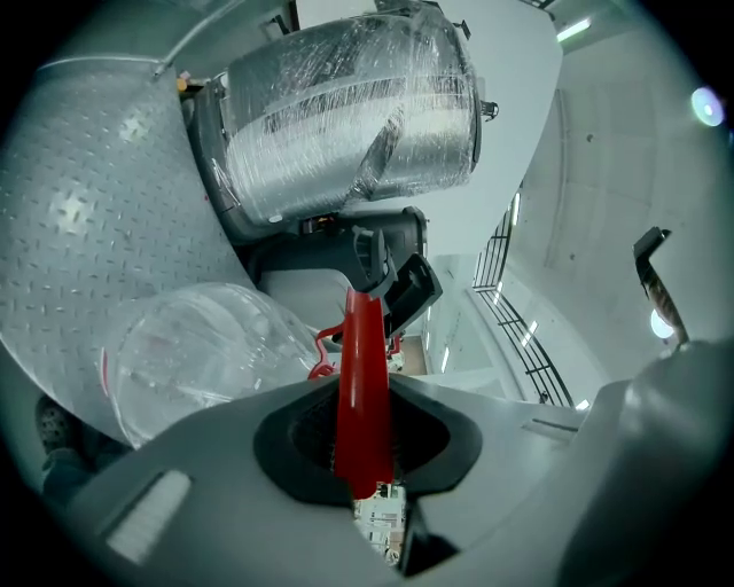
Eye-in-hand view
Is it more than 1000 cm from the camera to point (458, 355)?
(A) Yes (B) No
B
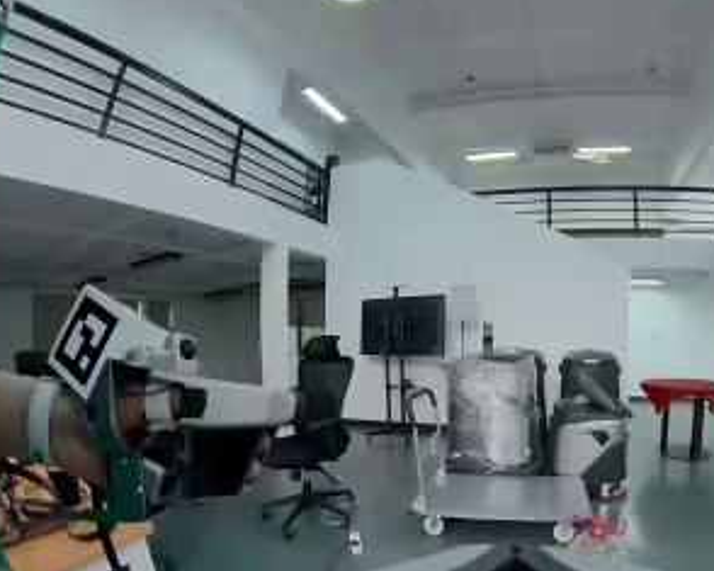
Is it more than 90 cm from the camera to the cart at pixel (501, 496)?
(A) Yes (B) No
A
